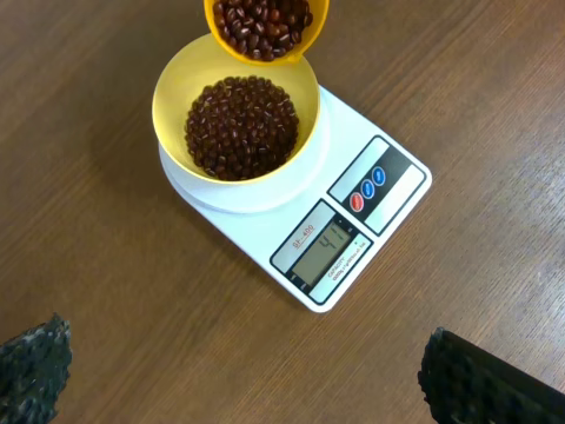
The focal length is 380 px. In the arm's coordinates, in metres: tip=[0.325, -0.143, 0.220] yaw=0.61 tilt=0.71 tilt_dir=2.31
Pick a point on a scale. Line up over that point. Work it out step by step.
Scale: at (313, 230)
Going straight down, the gripper lands at: (280, 321)
Offset right in the image ≈ 0.028 m
Offset up in the image ≈ 0.072 m
Image right, in the arm's axes = (cos(yaw), sin(yaw)) = (cos(0.61), sin(0.61)) = (0.820, 0.573)
Image up, in the arm's axes = (-sin(yaw), cos(yaw)) = (-0.573, 0.820)
Move = offset right × image right + offset up × image up = 0.028 × (0.820, 0.573) + 0.072 × (-0.573, 0.820) = (-0.018, 0.075) m
New position = tip + move = (0.325, -0.143) + (-0.018, 0.075) = (0.307, -0.068) m
Length of the move = √((-0.018)² + 0.075²) = 0.077 m
Lined up before the move (within 0.02 m)? 0.077 ≥ 0.02, so no
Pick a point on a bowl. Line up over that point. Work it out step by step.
Bowl: at (200, 65)
Going straight down, the gripper lands at: (280, 321)
Offset right in the image ≈ -0.058 m
Offset up in the image ≈ 0.195 m
Image right, in the arm's axes = (cos(yaw), sin(yaw)) = (cos(0.61), sin(0.61)) = (0.820, 0.573)
Image up, in the arm's axes = (-sin(yaw), cos(yaw)) = (-0.573, 0.820)
Move = offset right × image right + offset up × image up = -0.058 × (0.820, 0.573) + 0.195 × (-0.573, 0.820) = (-0.159, 0.127) m
New position = tip + move = (0.325, -0.143) + (-0.159, 0.127) = (0.166, -0.016) m
Length of the move = √((-0.159)² + 0.127²) = 0.203 m
Lined up before the move (within 0.02 m)? 0.203 ≥ 0.02, so no
